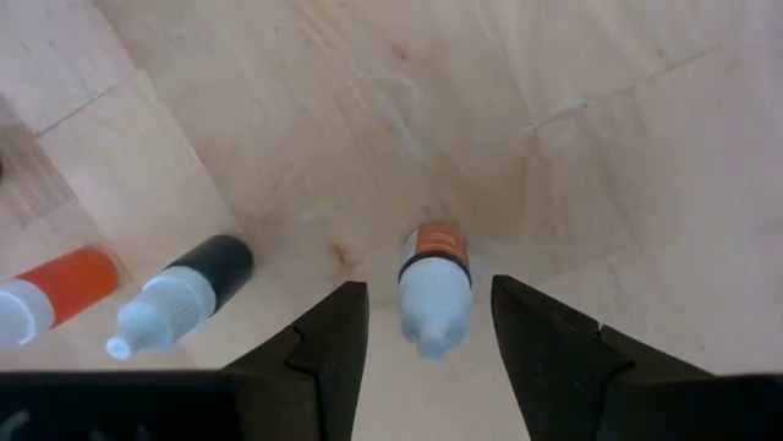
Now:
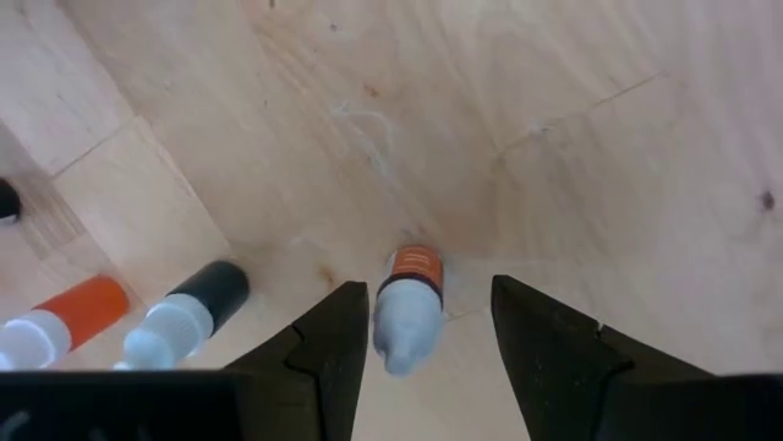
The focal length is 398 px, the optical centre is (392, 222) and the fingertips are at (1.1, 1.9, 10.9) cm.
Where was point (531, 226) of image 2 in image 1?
[561, 207]
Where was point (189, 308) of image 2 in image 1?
[189, 283]
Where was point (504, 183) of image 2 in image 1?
[536, 161]
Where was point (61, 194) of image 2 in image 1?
[47, 153]
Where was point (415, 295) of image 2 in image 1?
[443, 275]
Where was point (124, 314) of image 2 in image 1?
[114, 289]
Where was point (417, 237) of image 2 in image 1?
[440, 215]
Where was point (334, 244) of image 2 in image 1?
[349, 220]
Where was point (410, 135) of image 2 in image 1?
[439, 104]
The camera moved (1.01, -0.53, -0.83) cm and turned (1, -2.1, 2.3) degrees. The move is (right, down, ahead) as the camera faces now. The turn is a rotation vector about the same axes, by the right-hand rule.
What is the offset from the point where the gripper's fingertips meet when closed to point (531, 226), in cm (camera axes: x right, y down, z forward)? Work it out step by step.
Match in image 1: (561, 207)
Lens distortion: small
Corrected for the turn = (561, 207) rotated by (-1, 2.1, -2.3) degrees = (578, 207)
Disparity in x = 578 - 531 = 47 px
Pixels from centre = 578 - 392 = 186 px
Depth = (focal length * move right - pixels from centre * move ahead) / disparity = (398 * 1.01 - 186 * (-0.83)) / 47 = (401.98 - (-154.38)) / 47 = 556.36 / 47 = 11.8 cm
Right of the camera = (x - centre x) * depth / focal length = (531 - 392) * 11.8 / 398 = 4.1 cm
Down from the camera = (y - centre y) * depth / focal length = (226 - 222) * 11.8 / 398 = 0.1 cm
From the fingertips = (right, down, depth) - fingertips = (4.1, 0.1, 11.8) - (1.1, 1.9, 10.9) = (3.0, -1.8, 0.9) cm
Is that point where the fingertips would close? maybe
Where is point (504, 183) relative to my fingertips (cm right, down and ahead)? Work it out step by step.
Match in image 1: (536, 161)
Lens distortion: small
Corrected for the turn = (536, 161) rotated by (-1, 2.1, -2.3) degrees = (550, 161)
Disparity in x = 550 - 504 = 46 px
Pixels from centre = 550 - 392 = 158 px
Depth = (focal length * move right - pixels from centre * move ahead) / disparity = (398 * 1.01 - 158 * (-0.83)) / 46 = (401.98 - (-131.14)) / 46 = 533.12 / 46 = 11.6 cm
Right of the camera = (x - centre x) * depth / focal length = (504 - 392) * 11.6 / 398 = 3.3 cm
Down from the camera = (y - centre y) * depth / focal length = (183 - 222) * 11.6 / 398 = -1.1 cm
From the fingertips = (right, down, depth) - fingertips = (3.3, -1.1, 11.6) - (1.1, 1.9, 10.9) = (2.2, -3.0, 0.7) cm
Is that point where the fingertips would close? no
